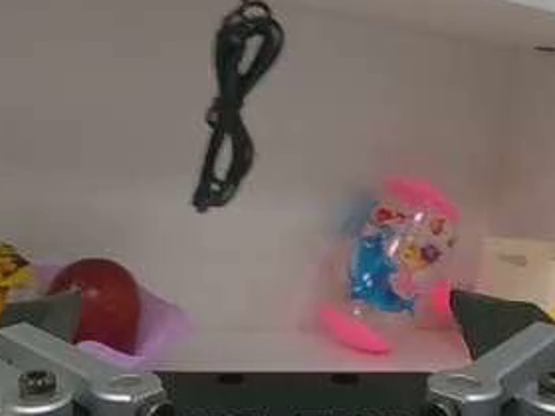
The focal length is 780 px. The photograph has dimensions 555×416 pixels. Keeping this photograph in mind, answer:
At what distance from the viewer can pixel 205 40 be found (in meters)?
0.712

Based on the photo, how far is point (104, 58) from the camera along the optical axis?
673 millimetres

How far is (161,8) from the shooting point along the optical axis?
687 millimetres

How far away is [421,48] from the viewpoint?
82.6 cm

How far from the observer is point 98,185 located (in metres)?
0.695

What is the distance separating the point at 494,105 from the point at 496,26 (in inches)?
7.09

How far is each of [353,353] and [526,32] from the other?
34.9cm

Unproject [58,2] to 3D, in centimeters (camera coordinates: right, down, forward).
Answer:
(-18.9, -17.7, 64.5)

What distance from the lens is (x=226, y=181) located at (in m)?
0.511

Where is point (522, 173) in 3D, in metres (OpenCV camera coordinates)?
(0.271, -0.040, 0.876)

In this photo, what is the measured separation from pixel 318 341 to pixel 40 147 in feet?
1.094

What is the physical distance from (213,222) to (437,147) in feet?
0.894

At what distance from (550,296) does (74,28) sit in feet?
1.594

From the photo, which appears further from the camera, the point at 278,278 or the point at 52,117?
the point at 278,278

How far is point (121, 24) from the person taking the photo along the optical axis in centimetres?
67.4

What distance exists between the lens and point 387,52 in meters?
0.807

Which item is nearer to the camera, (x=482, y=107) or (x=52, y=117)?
(x=52, y=117)

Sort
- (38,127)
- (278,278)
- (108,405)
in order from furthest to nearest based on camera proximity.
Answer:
(278,278) > (38,127) > (108,405)

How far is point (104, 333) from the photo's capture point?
59.0cm

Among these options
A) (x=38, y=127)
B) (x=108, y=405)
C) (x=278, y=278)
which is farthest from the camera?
(x=278, y=278)

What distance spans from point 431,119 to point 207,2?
288 millimetres

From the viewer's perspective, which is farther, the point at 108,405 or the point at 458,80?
the point at 458,80

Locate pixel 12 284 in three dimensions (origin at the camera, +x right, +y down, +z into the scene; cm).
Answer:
(-19.7, 5.7, 57.5)
